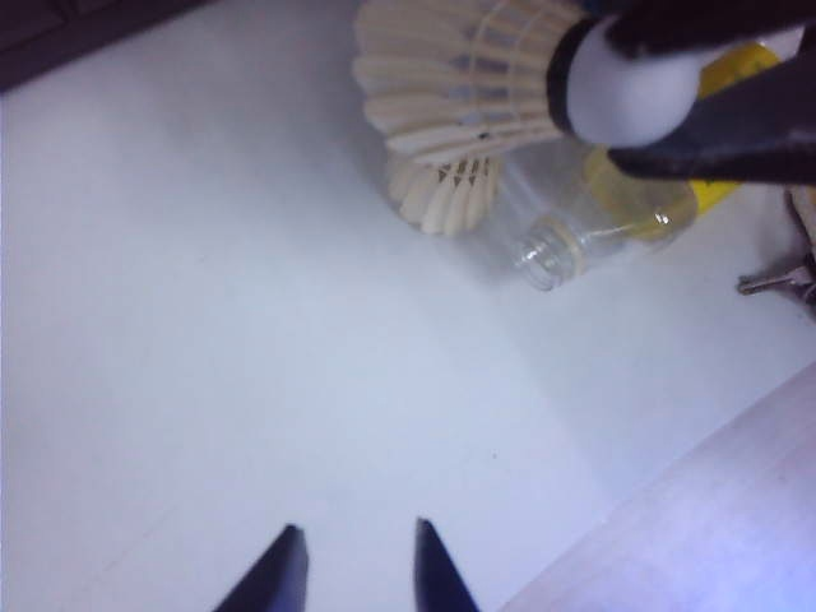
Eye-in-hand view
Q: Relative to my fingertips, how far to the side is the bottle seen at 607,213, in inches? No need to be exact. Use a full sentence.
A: The side offset from the fingertips to the bottle seen at 607,213 works out to 4 inches right.
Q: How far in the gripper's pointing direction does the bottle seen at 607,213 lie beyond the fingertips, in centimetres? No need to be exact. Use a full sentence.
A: For the fingertips to be even with the bottle seen at 607,213, the arm must advance 18 centimetres.
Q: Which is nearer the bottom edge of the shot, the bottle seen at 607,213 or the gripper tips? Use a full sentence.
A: The gripper tips are nearer the bottom of the shot than the bottle seen at 607,213.
